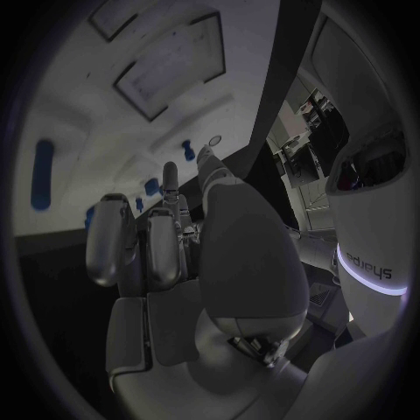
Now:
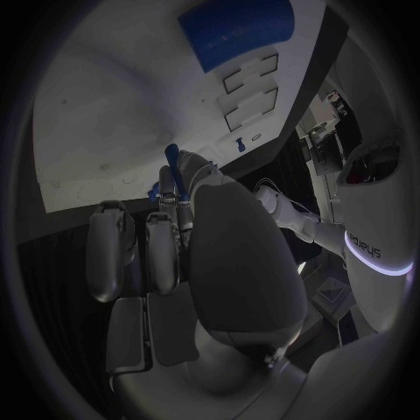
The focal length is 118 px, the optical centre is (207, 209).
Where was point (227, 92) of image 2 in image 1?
[116, 38]
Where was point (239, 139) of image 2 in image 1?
[186, 142]
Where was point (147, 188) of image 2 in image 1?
[81, 216]
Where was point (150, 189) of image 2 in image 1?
[86, 217]
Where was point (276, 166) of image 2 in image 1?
[250, 183]
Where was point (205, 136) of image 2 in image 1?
[126, 138]
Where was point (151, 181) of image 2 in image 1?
[80, 208]
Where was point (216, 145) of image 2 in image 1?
[154, 154]
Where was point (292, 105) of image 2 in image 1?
[263, 91]
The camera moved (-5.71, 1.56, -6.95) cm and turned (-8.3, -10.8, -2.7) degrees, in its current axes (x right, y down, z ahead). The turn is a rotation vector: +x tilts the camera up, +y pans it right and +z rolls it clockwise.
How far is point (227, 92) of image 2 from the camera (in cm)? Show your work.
Match in image 1: (116, 38)
Lens distortion: too large to triangulate
Estimated depth ≈ 8.9 cm
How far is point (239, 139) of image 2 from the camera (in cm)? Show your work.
Match in image 1: (186, 142)
Lens distortion: too large to triangulate
Estimated depth ≈ 20.4 cm
